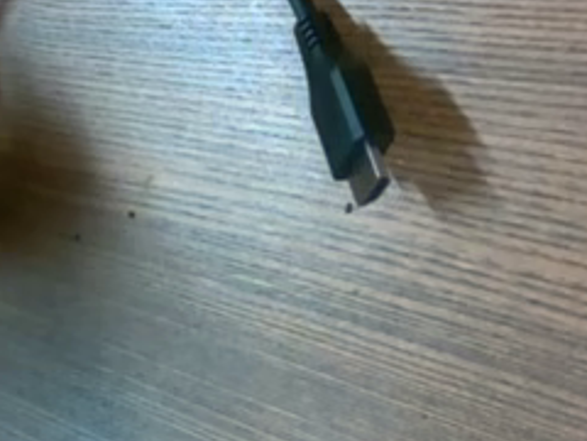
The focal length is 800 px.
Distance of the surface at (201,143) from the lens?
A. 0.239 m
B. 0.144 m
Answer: A
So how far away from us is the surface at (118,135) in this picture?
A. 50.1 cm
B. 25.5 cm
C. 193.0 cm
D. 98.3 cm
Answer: B
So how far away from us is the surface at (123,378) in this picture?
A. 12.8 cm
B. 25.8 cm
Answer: B
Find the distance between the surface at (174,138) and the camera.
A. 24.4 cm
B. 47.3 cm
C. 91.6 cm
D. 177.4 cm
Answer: A
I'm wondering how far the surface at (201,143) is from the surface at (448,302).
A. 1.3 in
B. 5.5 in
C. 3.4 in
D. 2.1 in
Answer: C
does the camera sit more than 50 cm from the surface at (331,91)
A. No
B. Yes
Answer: A
